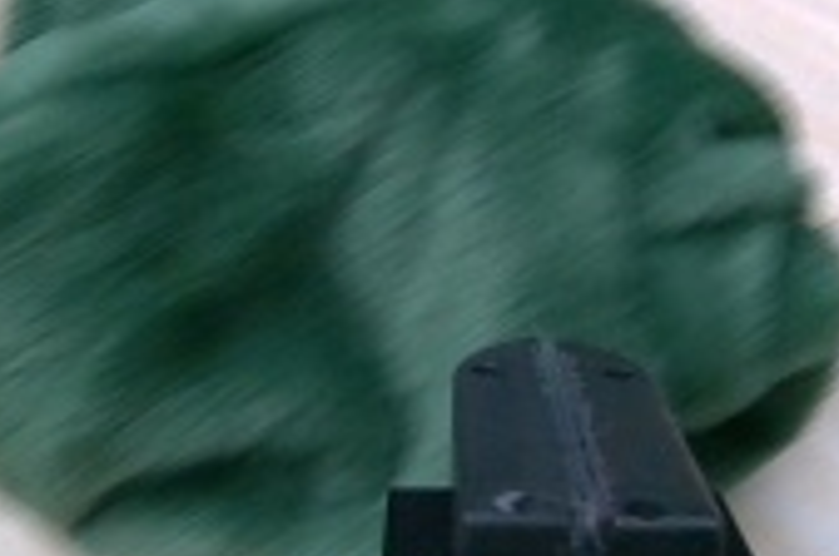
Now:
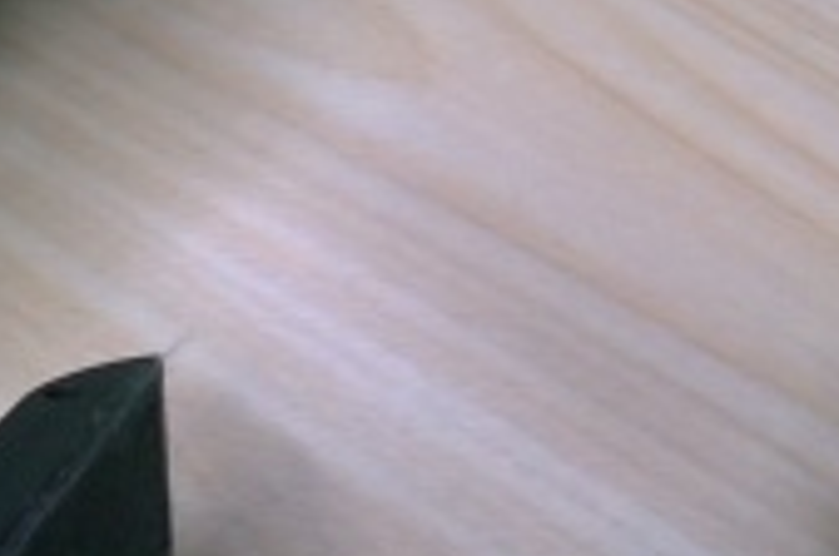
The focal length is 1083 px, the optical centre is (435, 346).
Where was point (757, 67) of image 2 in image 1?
out of view
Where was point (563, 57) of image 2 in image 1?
out of view
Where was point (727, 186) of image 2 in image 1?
out of view
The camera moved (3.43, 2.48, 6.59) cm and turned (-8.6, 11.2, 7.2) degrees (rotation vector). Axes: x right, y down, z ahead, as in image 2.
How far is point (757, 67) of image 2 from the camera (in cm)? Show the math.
Match in image 1: out of view, so can't triangulate
Depth ≈ 13.9 cm
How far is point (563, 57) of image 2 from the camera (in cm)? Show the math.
Match in image 1: out of view, so can't triangulate
Depth ≈ 14.0 cm
